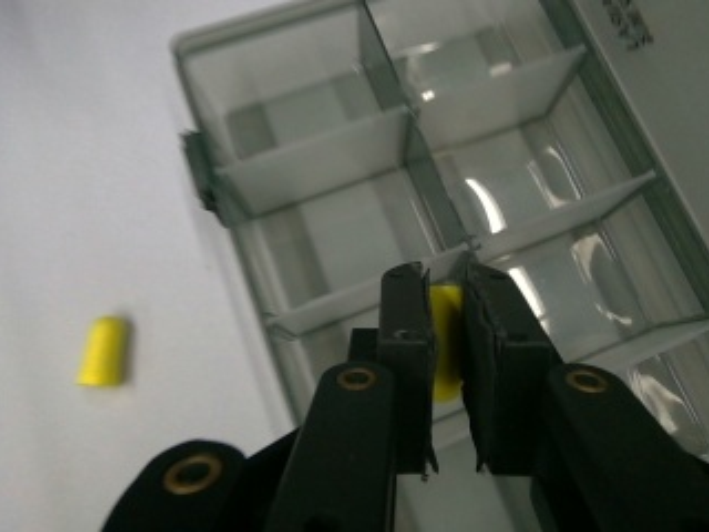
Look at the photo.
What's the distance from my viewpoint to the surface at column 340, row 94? ~197 millimeters.
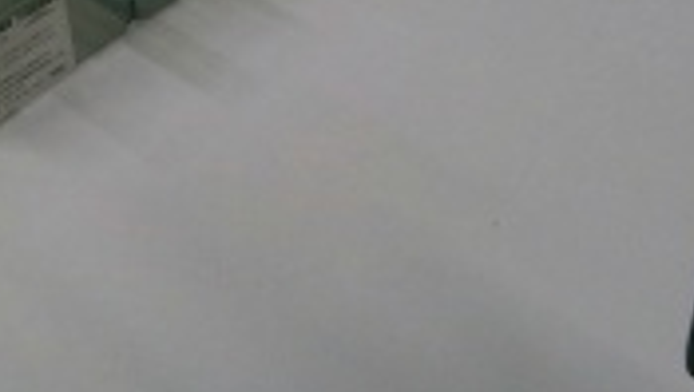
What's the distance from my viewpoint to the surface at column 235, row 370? ~187 millimeters.
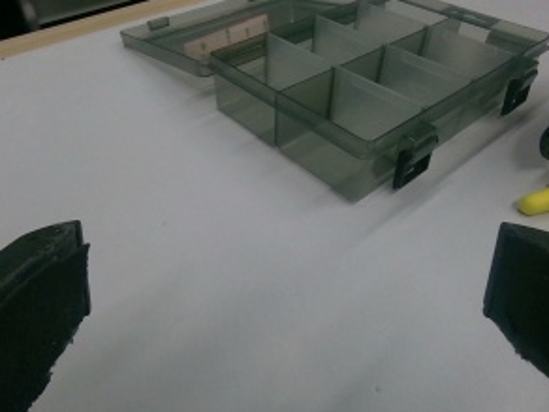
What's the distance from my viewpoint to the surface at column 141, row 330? ~169 millimeters.
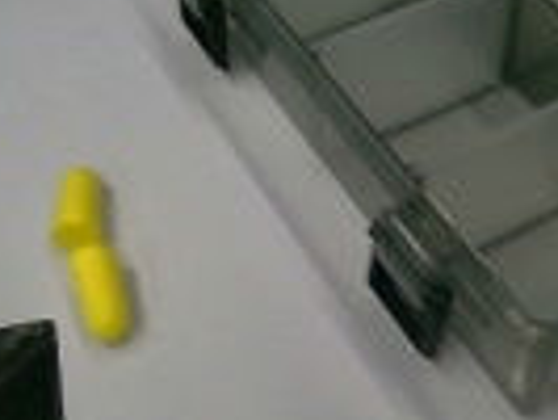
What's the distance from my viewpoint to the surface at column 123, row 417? ~220 millimeters.
